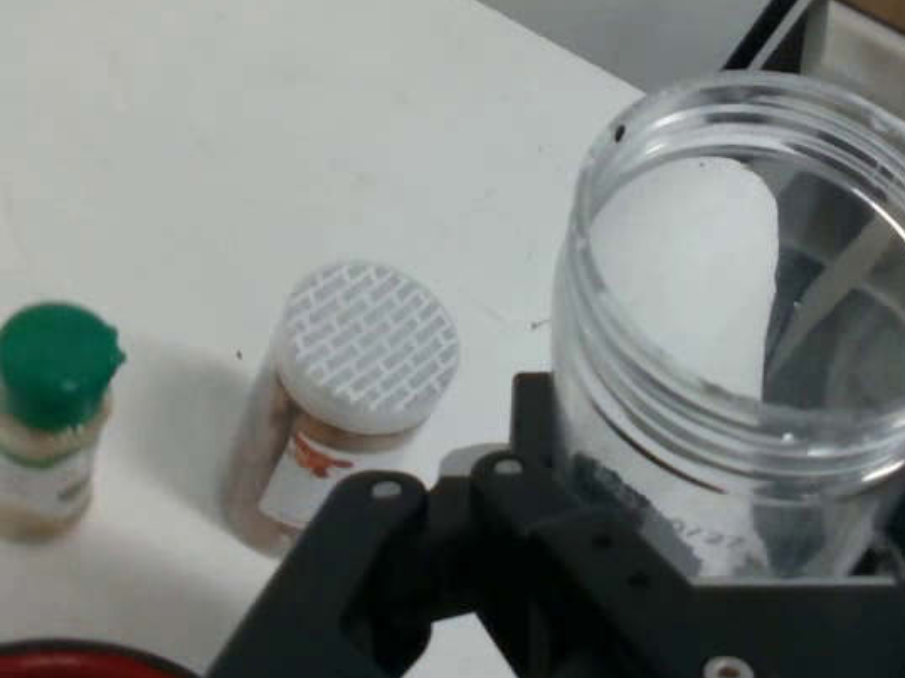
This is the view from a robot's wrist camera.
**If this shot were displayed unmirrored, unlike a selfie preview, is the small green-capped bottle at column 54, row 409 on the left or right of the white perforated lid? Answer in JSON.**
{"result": "left"}

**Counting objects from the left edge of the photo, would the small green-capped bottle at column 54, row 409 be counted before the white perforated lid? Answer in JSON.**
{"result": "yes"}

